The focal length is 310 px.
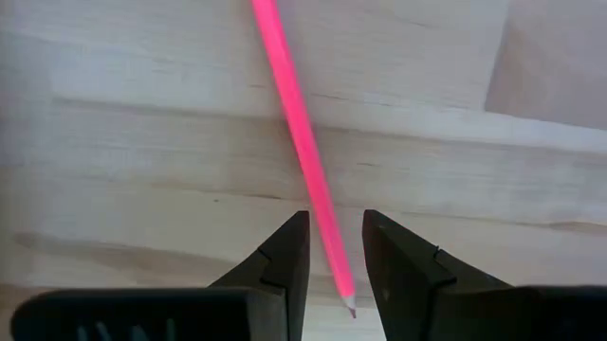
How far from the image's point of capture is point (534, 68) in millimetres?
121

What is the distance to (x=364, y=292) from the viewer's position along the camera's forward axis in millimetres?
140

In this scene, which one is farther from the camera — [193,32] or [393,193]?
[393,193]

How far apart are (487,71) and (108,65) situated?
14.1 centimetres

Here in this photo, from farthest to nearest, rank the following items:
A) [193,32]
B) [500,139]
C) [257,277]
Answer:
1. [500,139]
2. [193,32]
3. [257,277]

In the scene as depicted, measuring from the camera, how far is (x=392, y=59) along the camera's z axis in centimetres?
11.5

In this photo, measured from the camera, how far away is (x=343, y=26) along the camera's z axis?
110 millimetres

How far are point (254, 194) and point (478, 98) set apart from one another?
97mm

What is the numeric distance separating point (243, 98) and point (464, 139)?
0.296 feet

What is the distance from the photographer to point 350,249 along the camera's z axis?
134mm

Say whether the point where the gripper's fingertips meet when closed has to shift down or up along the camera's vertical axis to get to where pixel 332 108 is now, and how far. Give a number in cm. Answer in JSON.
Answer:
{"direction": "up", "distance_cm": 4.4}

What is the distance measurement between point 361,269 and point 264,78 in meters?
0.091

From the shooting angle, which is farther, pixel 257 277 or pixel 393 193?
pixel 393 193

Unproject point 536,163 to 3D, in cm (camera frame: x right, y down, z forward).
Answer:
(10.0, -0.4, 13.2)

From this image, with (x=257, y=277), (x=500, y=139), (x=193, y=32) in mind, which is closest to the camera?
(x=257, y=277)

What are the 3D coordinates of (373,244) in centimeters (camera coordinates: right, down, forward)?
(1.9, 2.1, 8.9)

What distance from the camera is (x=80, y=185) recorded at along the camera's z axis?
11.5 centimetres

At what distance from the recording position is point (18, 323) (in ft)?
0.116

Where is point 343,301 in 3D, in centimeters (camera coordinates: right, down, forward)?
(1.7, 5.9, 14.0)

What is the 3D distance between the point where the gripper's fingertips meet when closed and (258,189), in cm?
3.4

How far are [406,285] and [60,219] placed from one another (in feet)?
0.418

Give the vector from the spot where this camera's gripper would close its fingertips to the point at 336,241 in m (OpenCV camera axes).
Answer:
(0.003, 0.010, 0.021)

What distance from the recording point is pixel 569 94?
0.126 m

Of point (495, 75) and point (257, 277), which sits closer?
point (257, 277)

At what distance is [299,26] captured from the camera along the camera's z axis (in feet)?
0.356

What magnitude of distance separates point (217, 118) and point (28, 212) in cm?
8.0

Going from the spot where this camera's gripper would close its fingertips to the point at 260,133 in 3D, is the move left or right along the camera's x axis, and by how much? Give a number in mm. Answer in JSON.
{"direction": "left", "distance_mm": 28}
